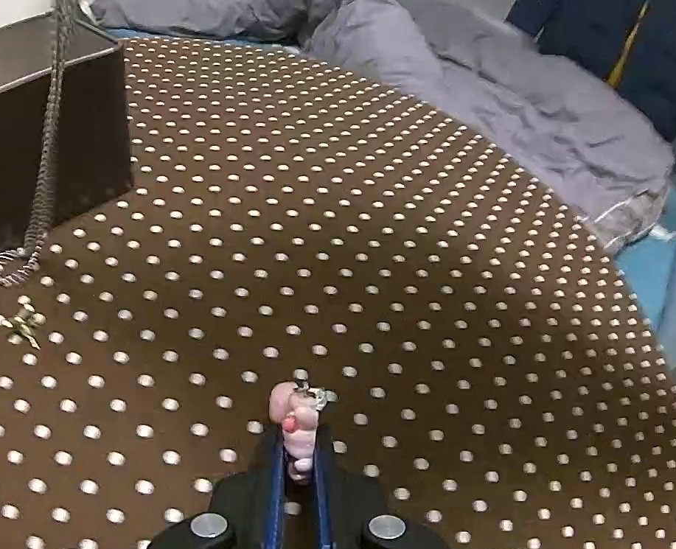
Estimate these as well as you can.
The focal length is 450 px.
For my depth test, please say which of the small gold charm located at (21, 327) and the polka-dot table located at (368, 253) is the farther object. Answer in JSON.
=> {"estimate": "polka-dot table"}
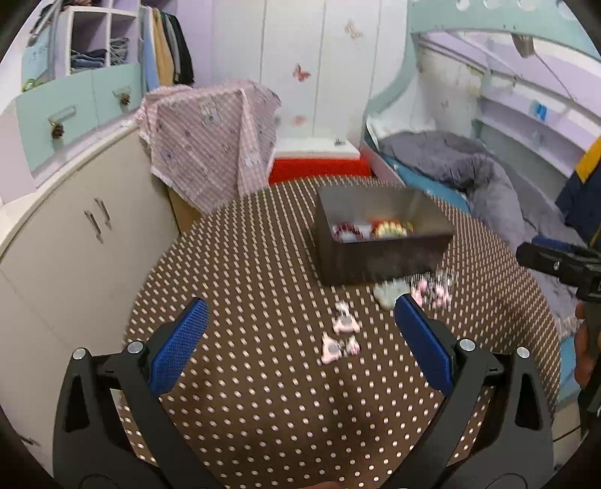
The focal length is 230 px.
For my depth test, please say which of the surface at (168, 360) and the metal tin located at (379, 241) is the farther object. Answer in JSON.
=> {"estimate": "metal tin located at (379, 241)"}
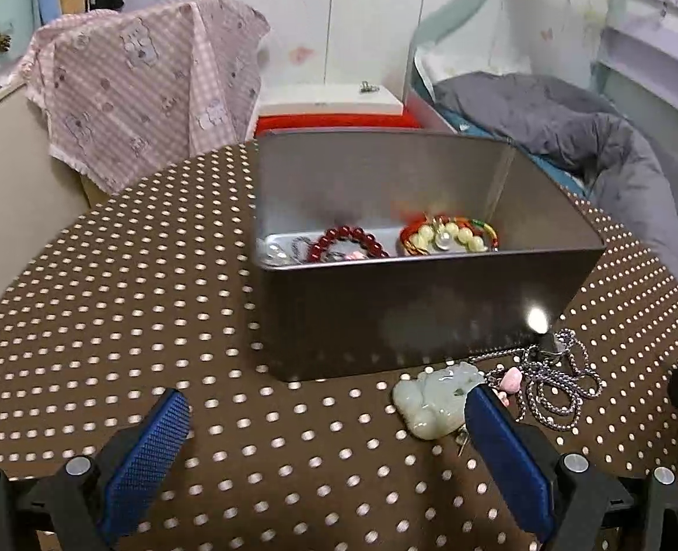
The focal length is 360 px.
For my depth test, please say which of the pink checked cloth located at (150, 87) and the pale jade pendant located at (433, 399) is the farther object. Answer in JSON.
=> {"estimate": "pink checked cloth"}
